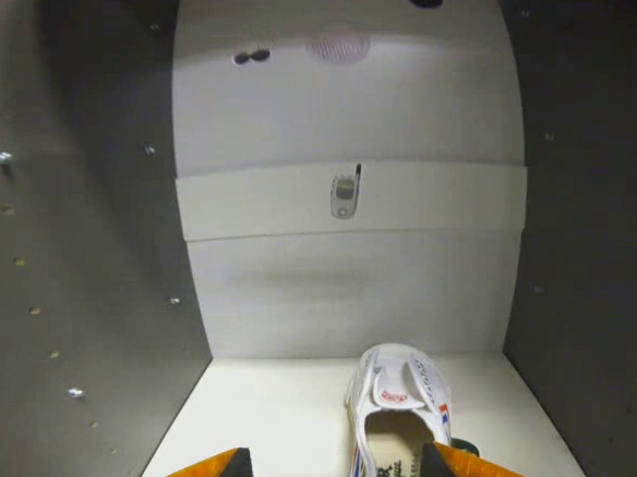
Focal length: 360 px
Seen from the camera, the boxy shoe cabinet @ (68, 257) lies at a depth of 7 in.
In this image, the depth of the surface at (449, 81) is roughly 12 in.
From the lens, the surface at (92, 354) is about 8 in away.
